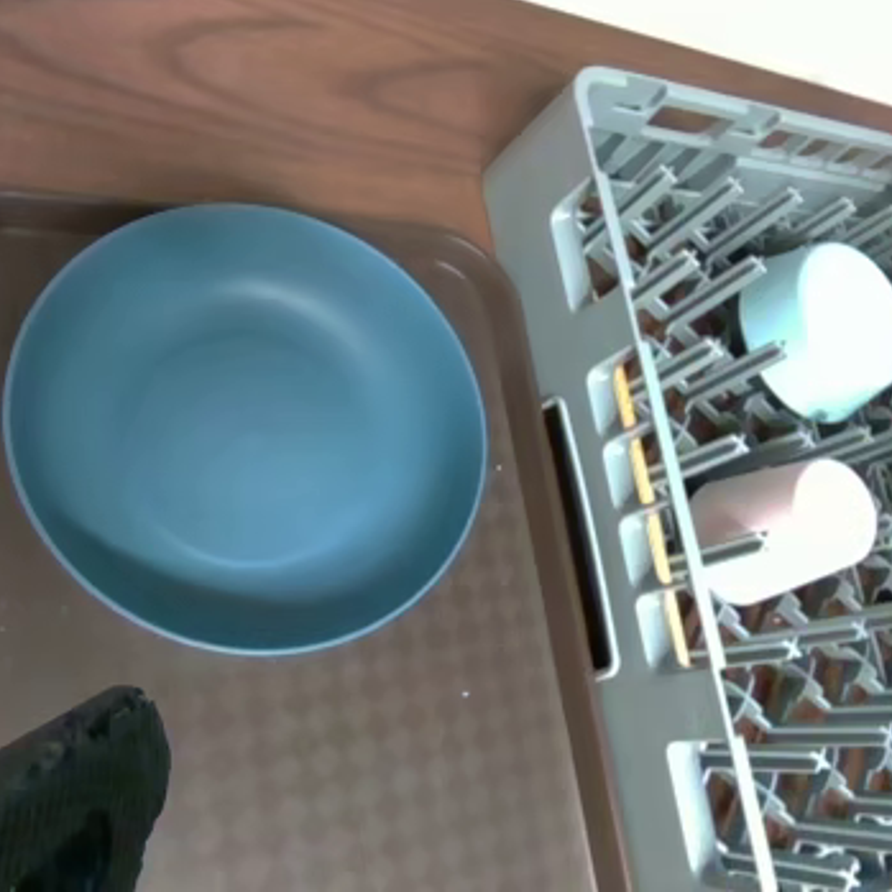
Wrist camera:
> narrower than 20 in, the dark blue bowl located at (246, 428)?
Yep.
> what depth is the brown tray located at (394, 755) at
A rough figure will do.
I'd estimate 39 cm.
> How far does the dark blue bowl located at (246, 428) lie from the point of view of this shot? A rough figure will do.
It's roughly 40 cm from the lens.
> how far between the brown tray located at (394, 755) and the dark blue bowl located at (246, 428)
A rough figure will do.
~17 cm
